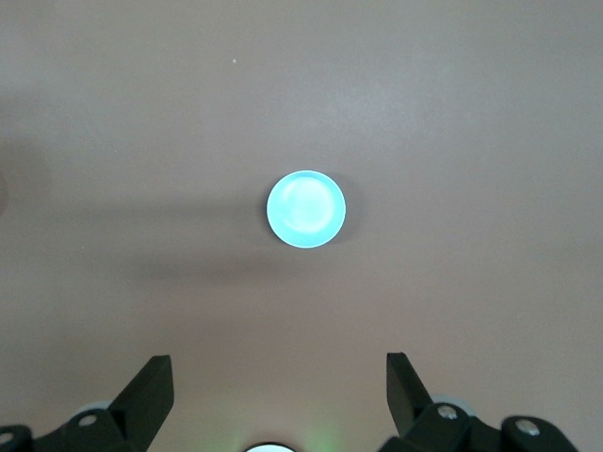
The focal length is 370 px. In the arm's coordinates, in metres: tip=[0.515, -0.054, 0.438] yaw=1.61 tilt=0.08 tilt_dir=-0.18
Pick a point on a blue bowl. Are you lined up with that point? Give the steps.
Blue bowl: at (306, 202)
Going straight down, the gripper lands at: (299, 212)
Error right in the picture ~ 0.012 m
Error up in the picture ~ 0.016 m
Picture right, in the arm's axes = (cos(yaw), sin(yaw)) = (cos(1.61), sin(1.61)) = (-0.039, 0.999)
Picture up, in the arm's axes = (-sin(yaw), cos(yaw)) = (-0.999, -0.039)
Move = error right * picture right + error up * picture up = 0.012 * (-0.039, 0.999) + 0.016 * (-0.999, -0.039) = (-0.016, 0.011) m
Target = tip + move = (0.515, -0.054) + (-0.016, 0.011) = (0.499, -0.043) m
Distance to move = sqrt((-0.016)**2 + 0.011**2) = 0.019 m
Lined up (within 0.02 m)? 0.019 < 0.02, so yes
